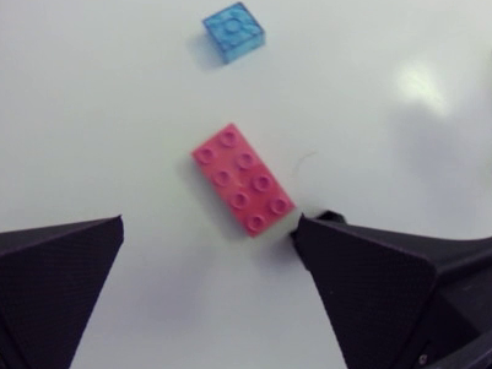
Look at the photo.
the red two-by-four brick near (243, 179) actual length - 6.1 cm.
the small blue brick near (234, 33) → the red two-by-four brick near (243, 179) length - 9.3 cm.
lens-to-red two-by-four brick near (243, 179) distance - 15.4 cm.
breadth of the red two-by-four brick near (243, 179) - 3.2 cm.
